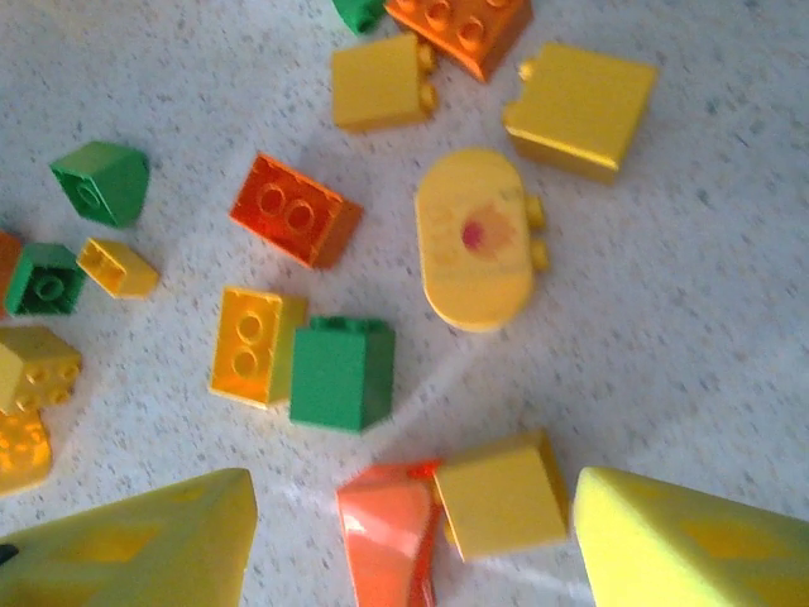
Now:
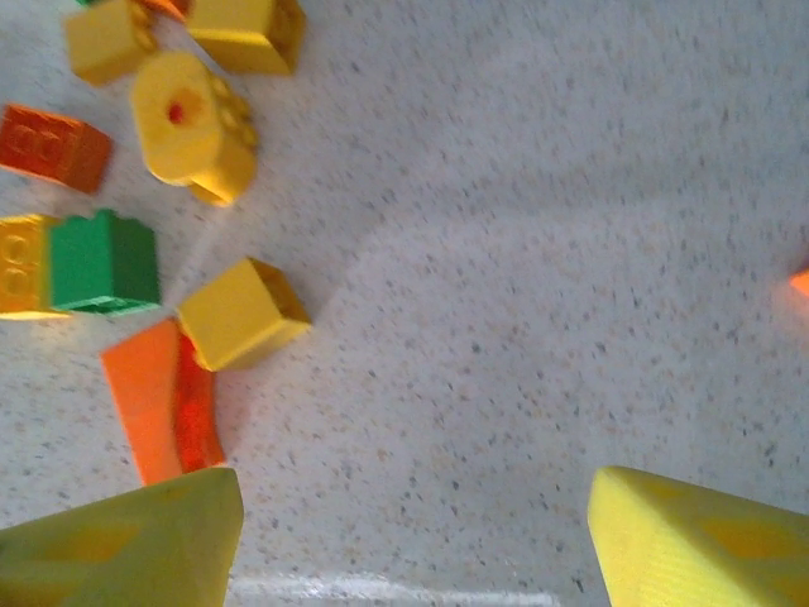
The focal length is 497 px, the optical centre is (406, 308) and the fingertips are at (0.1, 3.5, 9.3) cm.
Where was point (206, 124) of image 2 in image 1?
[512, 261]
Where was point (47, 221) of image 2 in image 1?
[288, 307]
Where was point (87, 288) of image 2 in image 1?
[333, 416]
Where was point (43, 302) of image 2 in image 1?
[273, 400]
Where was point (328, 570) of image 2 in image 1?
out of view
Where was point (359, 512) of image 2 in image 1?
out of view
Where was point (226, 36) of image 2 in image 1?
[560, 146]
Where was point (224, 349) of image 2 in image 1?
[485, 543]
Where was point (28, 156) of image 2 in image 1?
[273, 221]
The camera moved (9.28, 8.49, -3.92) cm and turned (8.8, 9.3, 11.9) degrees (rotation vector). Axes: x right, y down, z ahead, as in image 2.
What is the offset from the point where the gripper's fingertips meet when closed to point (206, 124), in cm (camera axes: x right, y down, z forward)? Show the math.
Match in image 1: (512, 261)
Lens distortion: small
Without the rotation = (512, 261) rotated by (-8.8, -9.3, -11.9) degrees = (426, 325)
Parallax in x = 426 - 206 = 220 px
Pixels from centre = 426 - 406 = 20 px
Depth = (focal length * move right - pixels from centre * move ahead) / parallax = (497 * 9.28 - 20 * (-3.92)) / 220 = (4612.16 - (-78.4)) / 220 = 4690.56 / 220 = 21.3 cm
Right of the camera ≈ -8.7 cm
Down from the camera ≈ -8.0 cm
From the fingertips = (right, down, depth) - fingertips = (-8.7, -8.0, 21.3) - (0.1, 3.5, 9.3) = (-8.8, -11.5, 12.0) cm
Between the fingers? no
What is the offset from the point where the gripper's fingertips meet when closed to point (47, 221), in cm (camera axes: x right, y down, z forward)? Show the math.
Match in image 1: (288, 307)
Lens distortion: small
Without the rotation = (288, 307) rotated by (-8.8, -9.3, -11.9) degrees = (207, 421)
Parallax in y = 421 - 221 = 200 px
Pixels from centre = 421 - 308 = 113 px
Depth = (focal length * move down - pixels from centre * move ahead) / parallax = (497 * 8.49 - 113 * (-3.92)) / 200 = (4219.53 - (-442.96)) / 200 = 4662.49 / 200 = 23.3 cm
Right of the camera ≈ -17.1 cm
Down from the camera ≈ -4.1 cm
From the fingertips = (right, down, depth) - fingertips = (-17.1, -4.1, 23.3) - (0.1, 3.5, 9.3) = (-17.2, -7.6, 14.0) cm
Between the fingers? no
